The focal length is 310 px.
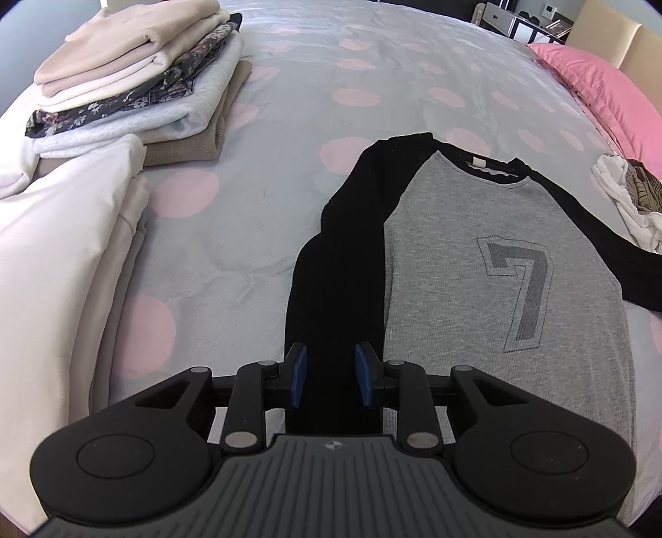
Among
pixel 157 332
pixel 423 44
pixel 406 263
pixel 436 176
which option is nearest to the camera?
pixel 157 332

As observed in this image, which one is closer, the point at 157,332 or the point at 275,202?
the point at 157,332

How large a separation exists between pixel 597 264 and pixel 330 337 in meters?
0.369

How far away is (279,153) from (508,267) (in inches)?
10.84

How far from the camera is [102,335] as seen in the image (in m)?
0.188

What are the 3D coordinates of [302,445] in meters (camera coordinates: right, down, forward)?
(-0.006, 0.036, 0.058)

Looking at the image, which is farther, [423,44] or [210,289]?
[423,44]

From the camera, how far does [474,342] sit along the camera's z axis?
23.3 centimetres

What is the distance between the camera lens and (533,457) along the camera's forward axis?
4.6 centimetres

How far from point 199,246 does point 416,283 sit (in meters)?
0.192

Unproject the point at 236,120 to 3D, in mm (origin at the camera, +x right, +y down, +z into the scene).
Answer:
(-128, -206, 357)

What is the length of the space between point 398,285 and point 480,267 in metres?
0.093

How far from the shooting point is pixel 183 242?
0.257m

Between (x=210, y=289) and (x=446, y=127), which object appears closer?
(x=210, y=289)

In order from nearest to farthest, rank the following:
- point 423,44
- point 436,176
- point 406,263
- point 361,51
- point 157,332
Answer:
point 157,332 < point 406,263 < point 436,176 < point 361,51 < point 423,44

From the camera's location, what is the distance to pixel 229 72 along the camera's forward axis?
1.059 feet

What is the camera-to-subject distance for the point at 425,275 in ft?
0.848

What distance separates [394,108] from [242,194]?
10.87 inches

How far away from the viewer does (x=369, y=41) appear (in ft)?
1.924

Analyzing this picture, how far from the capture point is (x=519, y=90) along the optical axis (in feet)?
1.918

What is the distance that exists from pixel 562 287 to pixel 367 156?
0.265 m

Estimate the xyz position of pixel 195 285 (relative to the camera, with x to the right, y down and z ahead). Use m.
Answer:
(-0.114, 0.008, 0.239)

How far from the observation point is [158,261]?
0.803 ft
